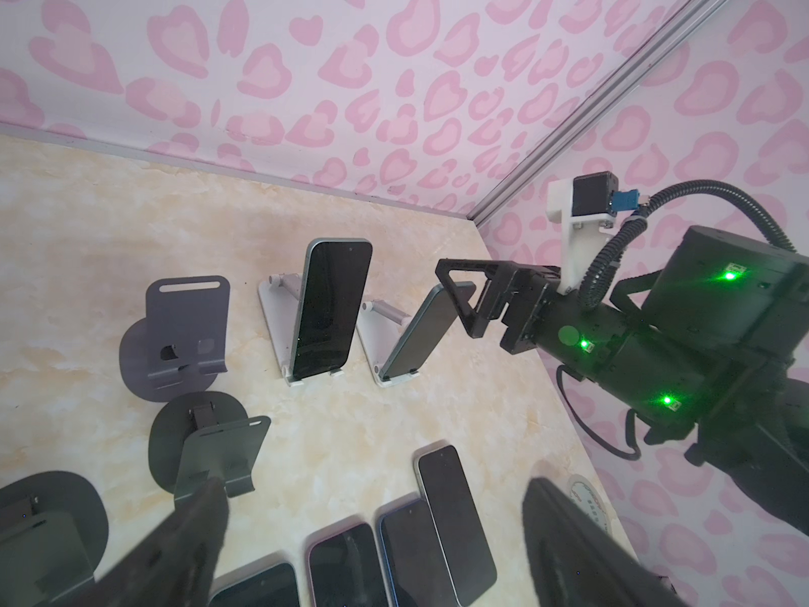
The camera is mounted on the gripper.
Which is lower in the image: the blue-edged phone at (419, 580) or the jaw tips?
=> In the image, the blue-edged phone at (419, 580) appears lower than the jaw tips.
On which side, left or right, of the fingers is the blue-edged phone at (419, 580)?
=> I'd say right.
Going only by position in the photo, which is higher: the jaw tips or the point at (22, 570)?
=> In the photo, the jaw tips appear higher than the point at (22, 570).
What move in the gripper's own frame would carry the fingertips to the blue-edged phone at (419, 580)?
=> It's 4.5cm right, 30.7cm down and 12.8cm forward.
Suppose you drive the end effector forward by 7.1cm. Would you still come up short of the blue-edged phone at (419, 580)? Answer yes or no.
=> yes
